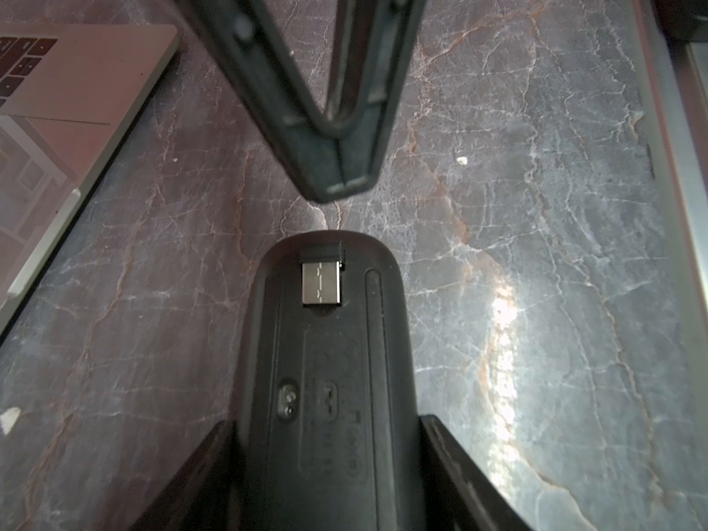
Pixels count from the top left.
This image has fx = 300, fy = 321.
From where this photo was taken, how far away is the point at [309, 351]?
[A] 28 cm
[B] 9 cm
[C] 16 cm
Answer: B
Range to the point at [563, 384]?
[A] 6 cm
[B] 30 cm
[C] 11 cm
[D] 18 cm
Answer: C
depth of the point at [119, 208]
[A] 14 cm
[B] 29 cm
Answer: A
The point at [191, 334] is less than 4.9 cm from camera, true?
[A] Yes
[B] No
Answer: B
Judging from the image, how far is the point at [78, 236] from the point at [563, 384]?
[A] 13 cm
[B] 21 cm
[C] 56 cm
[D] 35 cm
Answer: B
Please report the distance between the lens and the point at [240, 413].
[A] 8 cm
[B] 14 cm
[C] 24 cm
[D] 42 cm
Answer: A
